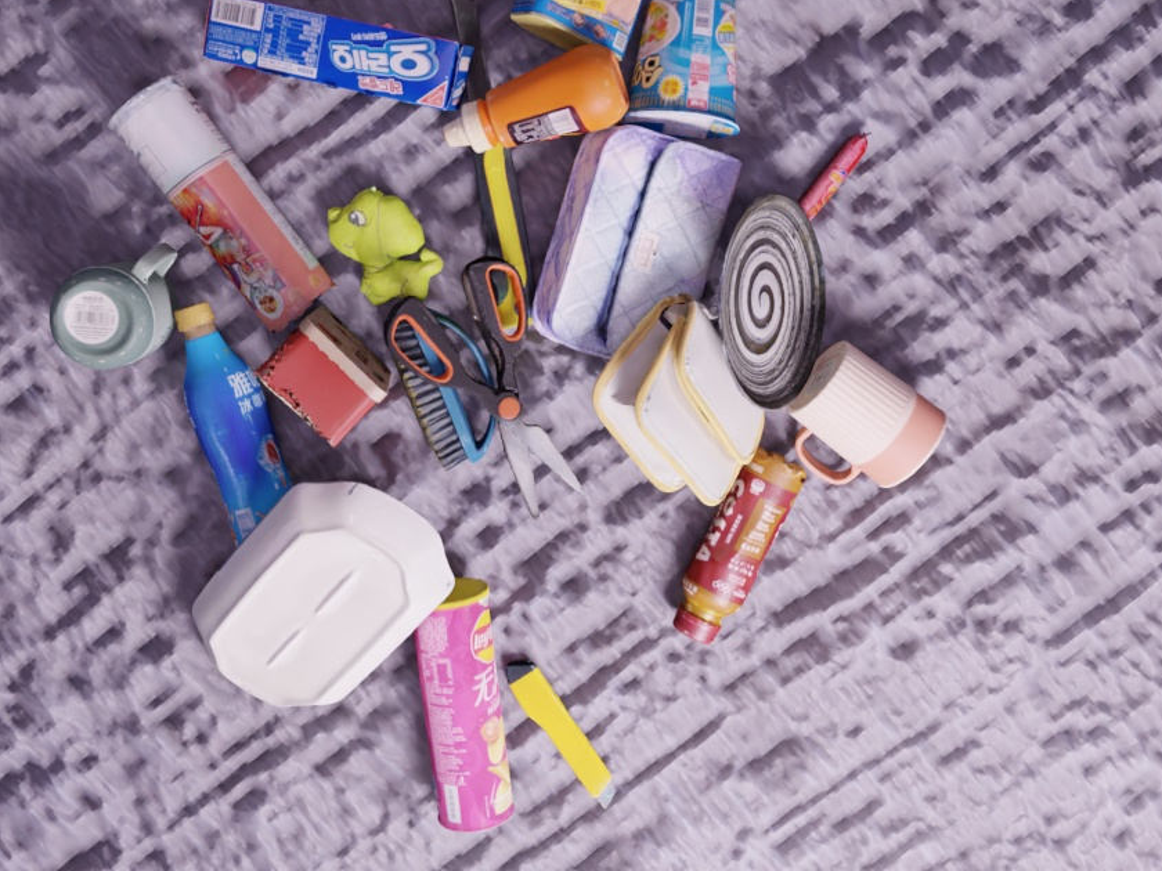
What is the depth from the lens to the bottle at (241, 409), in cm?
107.1
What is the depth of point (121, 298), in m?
0.989
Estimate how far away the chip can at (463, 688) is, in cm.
111.1
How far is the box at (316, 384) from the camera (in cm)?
101.4
